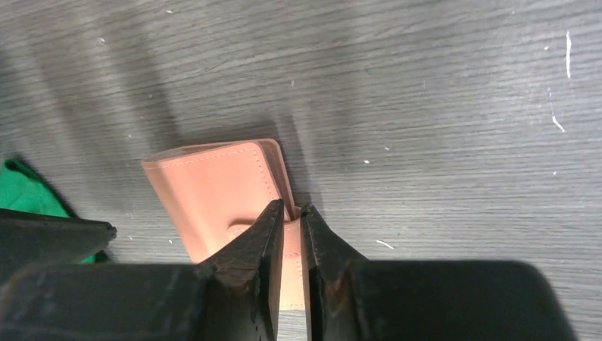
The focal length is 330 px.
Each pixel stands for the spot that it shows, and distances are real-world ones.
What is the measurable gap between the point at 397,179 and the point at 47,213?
0.812ft

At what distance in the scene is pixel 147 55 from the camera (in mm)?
163

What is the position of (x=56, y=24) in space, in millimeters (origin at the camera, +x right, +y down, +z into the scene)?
(-128, -76, 168)

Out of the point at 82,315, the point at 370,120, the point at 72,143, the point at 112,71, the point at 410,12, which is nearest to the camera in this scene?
the point at 82,315

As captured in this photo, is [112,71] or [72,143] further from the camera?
[72,143]

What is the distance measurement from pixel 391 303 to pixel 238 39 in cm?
14.2

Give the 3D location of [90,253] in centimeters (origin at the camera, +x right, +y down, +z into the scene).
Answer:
(-12.9, 5.1, 19.8)

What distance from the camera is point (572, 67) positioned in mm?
120

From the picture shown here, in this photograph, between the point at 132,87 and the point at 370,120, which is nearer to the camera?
the point at 370,120

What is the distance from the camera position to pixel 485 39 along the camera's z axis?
12.3cm

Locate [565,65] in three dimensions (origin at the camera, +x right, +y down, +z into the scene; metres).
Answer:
(0.098, -0.039, 0.121)

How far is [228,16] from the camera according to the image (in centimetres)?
14.4

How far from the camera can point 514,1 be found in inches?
4.56

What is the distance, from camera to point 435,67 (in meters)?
0.132

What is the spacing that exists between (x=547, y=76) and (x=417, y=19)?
5.4cm

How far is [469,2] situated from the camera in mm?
119

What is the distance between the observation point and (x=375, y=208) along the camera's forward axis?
0.170m

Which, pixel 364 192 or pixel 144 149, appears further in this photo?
pixel 144 149

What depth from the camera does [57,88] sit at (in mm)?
188

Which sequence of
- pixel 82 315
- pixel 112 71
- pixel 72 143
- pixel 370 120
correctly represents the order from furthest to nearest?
pixel 72 143 → pixel 112 71 → pixel 370 120 → pixel 82 315

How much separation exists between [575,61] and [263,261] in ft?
0.432

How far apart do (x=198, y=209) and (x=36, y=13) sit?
13.3 cm

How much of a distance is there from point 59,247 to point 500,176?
0.233m
